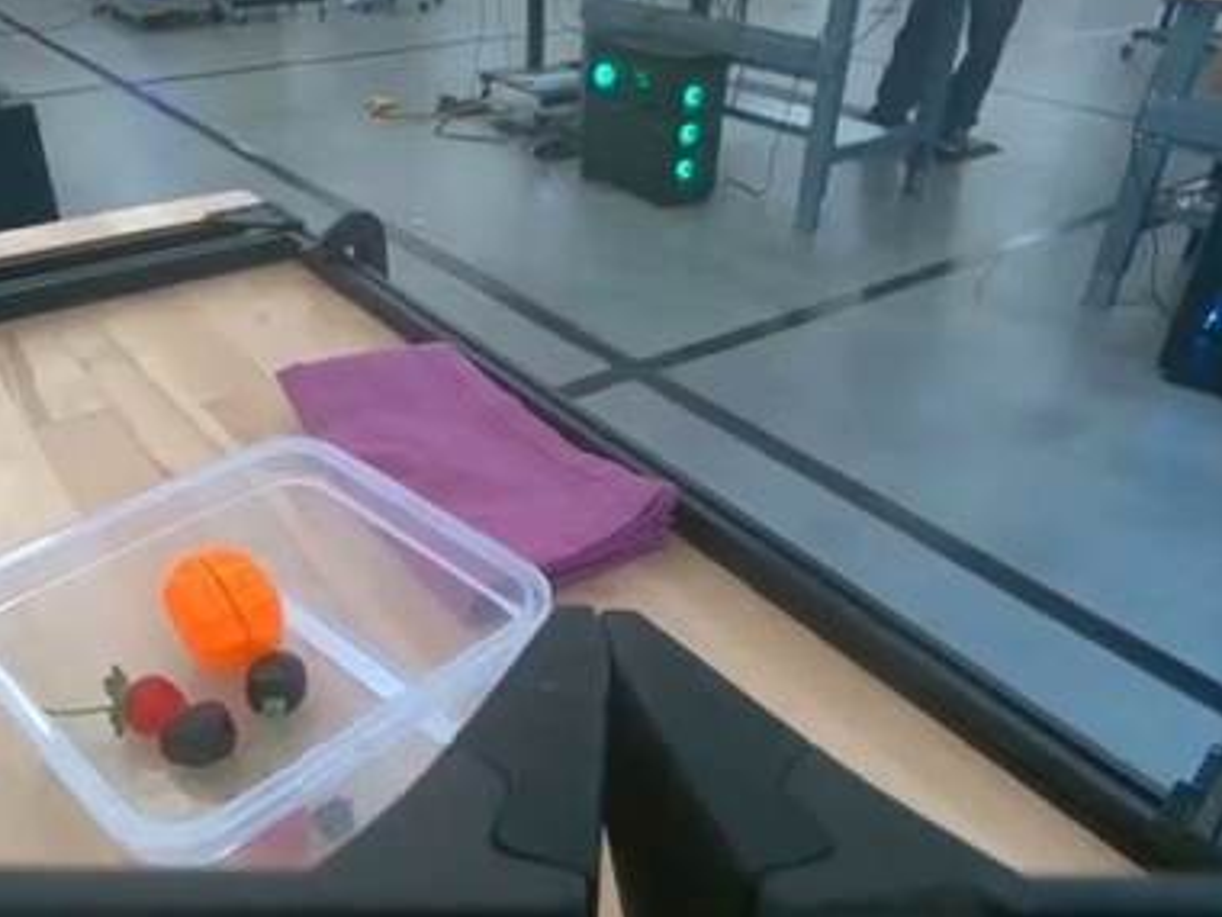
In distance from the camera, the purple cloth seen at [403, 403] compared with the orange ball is farther.
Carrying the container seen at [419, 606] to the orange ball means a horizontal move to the left in the frame.
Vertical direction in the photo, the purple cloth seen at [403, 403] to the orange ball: down.
